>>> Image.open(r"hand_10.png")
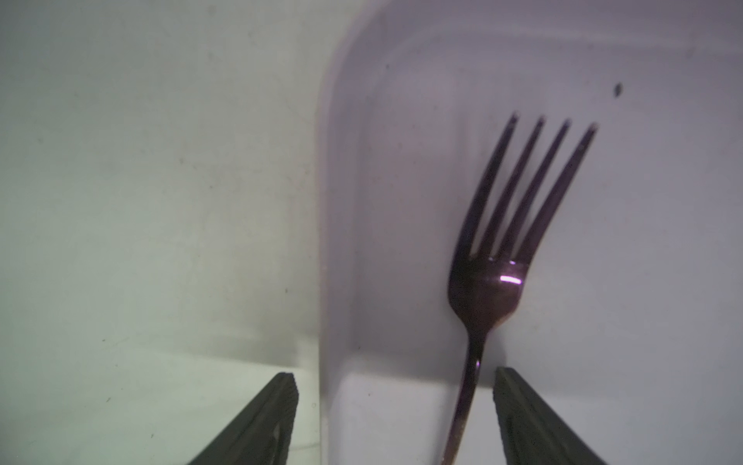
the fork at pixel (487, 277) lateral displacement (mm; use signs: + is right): 32
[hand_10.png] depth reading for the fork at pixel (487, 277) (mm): 78
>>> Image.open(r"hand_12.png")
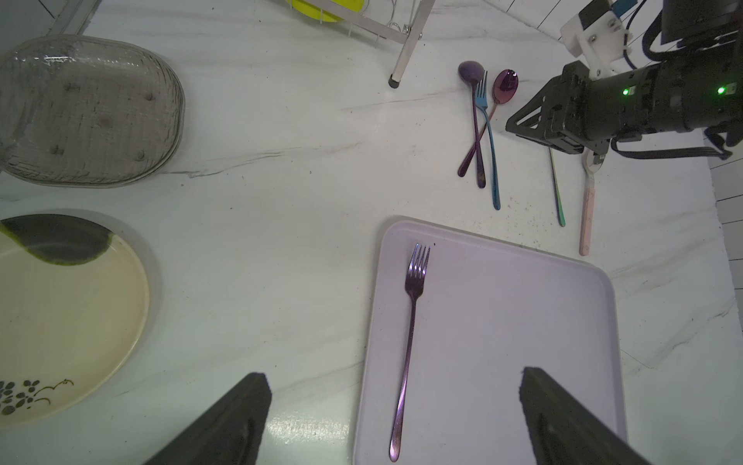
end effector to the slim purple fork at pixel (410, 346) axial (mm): 148
